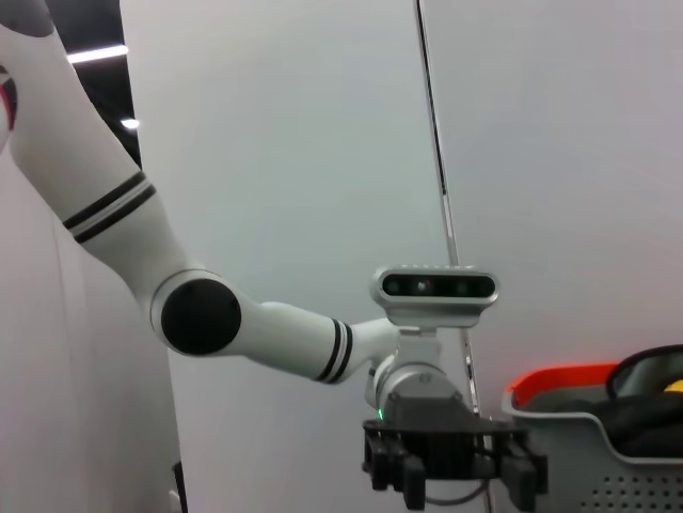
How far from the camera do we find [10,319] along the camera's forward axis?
202.7 centimetres

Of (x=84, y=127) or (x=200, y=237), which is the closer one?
(x=84, y=127)

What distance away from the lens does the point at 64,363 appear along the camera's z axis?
2.260 m

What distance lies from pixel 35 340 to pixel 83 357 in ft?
0.835

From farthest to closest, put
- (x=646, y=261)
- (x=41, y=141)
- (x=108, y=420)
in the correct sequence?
(x=108, y=420) > (x=646, y=261) > (x=41, y=141)

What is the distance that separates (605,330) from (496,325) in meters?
0.121

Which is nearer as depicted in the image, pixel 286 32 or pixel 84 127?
pixel 84 127

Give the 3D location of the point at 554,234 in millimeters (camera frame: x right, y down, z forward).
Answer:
(237, -29, 748)

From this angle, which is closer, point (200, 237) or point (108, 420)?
point (200, 237)

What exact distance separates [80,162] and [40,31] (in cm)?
9.2

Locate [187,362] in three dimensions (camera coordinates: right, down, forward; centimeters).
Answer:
(-20.9, 13.4, 83.8)

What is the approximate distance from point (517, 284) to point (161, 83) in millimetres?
522

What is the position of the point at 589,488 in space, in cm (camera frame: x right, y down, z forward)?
(18.9, 18.0, 51.2)

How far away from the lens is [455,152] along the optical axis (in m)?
0.763

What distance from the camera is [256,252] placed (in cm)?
81.7

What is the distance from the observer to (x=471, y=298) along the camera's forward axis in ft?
1.625

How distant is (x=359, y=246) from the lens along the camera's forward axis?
78.0 centimetres

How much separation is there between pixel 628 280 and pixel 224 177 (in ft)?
1.649

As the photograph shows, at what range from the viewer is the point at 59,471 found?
2174mm

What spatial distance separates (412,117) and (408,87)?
3.7 centimetres

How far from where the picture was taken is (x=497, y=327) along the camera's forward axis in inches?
29.61

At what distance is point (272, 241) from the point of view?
81.2 centimetres

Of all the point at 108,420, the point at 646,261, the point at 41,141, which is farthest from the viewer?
the point at 108,420
